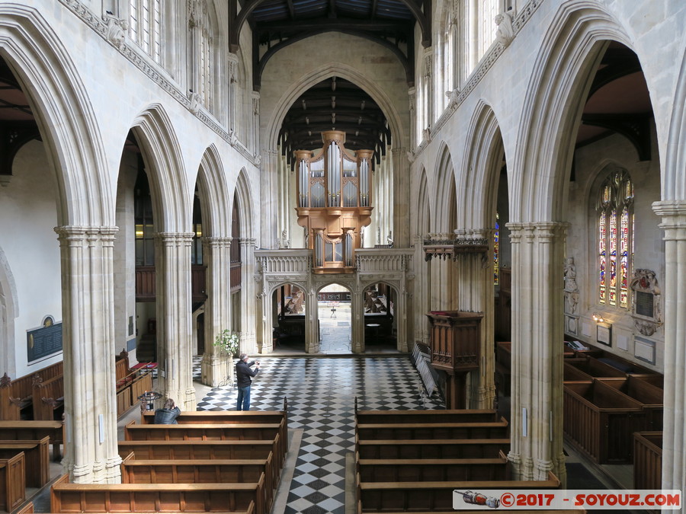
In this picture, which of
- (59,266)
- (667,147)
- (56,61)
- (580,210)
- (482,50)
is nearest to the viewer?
(667,147)

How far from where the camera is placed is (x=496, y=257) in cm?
2166

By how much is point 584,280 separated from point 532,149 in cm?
942

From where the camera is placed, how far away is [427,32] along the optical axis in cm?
1502

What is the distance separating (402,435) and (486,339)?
348 centimetres

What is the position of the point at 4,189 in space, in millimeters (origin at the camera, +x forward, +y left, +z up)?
(11219, 7939, 1590)

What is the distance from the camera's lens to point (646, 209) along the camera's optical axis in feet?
39.4

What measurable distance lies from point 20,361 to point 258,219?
9990 mm

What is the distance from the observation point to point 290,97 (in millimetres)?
19844

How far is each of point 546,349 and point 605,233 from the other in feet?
29.5

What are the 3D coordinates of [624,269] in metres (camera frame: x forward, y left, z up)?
(13.26, -7.80, -0.36)

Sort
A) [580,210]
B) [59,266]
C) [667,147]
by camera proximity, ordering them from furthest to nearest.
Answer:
1. [580,210]
2. [59,266]
3. [667,147]

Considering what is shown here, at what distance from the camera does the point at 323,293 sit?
40000 mm

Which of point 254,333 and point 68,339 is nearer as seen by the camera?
point 68,339

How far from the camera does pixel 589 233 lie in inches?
595

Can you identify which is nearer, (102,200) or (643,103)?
(102,200)

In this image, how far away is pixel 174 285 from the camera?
1130 cm

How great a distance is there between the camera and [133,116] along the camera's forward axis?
8.52m

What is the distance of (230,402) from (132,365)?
15.4ft

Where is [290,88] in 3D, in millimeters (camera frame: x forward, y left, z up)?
(19641, 2142, 6910)

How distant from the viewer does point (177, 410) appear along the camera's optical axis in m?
9.07

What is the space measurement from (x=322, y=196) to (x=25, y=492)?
52.3ft

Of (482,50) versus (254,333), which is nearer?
(482,50)
